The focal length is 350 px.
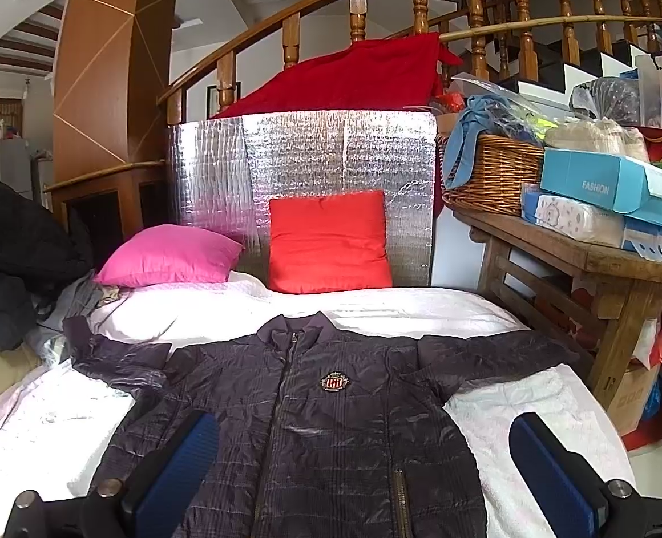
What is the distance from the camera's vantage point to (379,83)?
3.978ft

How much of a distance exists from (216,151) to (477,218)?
38.92 inches

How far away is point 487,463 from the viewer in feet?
1.356

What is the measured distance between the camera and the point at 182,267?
897 millimetres

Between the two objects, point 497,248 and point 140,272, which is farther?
point 497,248

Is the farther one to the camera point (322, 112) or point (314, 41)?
point (314, 41)

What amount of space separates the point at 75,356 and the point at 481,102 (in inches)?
51.03

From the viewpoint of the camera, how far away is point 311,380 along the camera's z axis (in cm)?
62.1

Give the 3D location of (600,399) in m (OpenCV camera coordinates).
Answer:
(0.699, 0.323, 0.664)

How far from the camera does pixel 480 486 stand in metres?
0.355

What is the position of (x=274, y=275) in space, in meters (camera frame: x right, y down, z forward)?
(-0.187, 0.021, 1.157)

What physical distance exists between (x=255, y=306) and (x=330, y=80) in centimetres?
90.4

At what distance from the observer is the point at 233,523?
1.089 feet

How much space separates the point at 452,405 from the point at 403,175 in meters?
0.981

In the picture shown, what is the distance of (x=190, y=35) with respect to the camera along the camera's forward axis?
375.5 cm

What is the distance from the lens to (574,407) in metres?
0.494

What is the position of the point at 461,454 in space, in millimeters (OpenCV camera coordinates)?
(181, 257, 413)

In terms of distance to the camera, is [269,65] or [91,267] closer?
[91,267]

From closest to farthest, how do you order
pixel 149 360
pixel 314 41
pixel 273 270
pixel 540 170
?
pixel 149 360 → pixel 540 170 → pixel 273 270 → pixel 314 41

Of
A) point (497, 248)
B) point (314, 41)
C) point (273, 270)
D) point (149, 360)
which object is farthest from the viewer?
point (314, 41)

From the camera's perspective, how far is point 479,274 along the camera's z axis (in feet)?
4.842

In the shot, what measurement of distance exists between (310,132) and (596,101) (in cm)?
111.3

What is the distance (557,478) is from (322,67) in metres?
1.434
